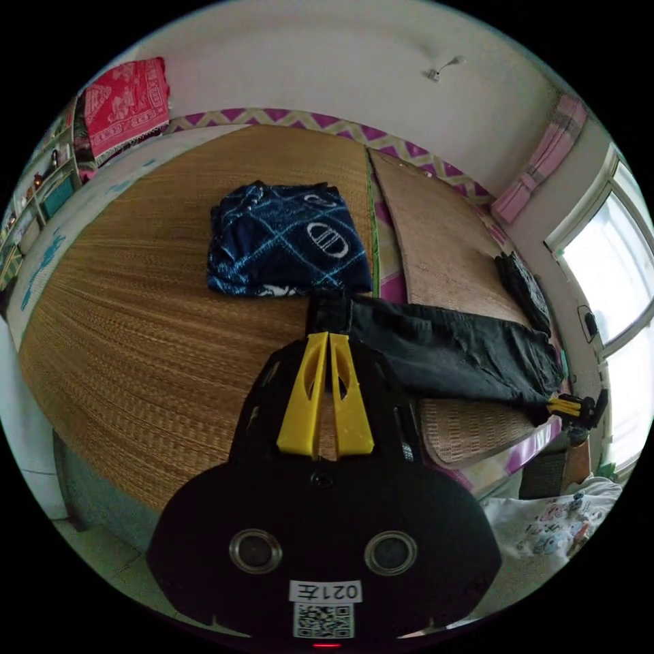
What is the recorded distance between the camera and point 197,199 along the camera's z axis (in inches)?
15.73

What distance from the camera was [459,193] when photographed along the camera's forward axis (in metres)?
1.348

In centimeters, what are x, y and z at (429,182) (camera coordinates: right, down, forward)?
(77.5, -116.6, 110.4)

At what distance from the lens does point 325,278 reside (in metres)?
0.319

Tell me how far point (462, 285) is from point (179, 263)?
767 mm

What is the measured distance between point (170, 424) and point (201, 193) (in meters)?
0.621

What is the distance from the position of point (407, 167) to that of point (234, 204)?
5.372 ft

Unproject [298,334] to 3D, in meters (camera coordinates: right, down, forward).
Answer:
(-0.051, 0.002, 0.303)

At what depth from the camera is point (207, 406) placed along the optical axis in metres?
0.223

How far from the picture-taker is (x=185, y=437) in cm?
19.5

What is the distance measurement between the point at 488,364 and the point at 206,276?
27.11 inches

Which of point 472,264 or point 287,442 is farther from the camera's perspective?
point 472,264

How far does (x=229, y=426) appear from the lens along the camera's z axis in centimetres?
22.1

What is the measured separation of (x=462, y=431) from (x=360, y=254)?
1.381 ft

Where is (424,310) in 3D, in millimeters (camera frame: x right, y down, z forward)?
(217, -52, 409)

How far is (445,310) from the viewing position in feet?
1.425

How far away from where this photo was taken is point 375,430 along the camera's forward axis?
0.217 feet

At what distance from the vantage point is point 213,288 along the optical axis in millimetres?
270

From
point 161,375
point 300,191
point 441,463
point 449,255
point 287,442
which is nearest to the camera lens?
point 287,442

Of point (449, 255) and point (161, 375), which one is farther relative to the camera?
point (449, 255)

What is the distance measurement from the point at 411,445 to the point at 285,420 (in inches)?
1.92

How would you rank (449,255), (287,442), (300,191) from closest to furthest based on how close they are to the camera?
(287,442), (300,191), (449,255)

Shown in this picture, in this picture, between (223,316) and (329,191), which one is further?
(329,191)
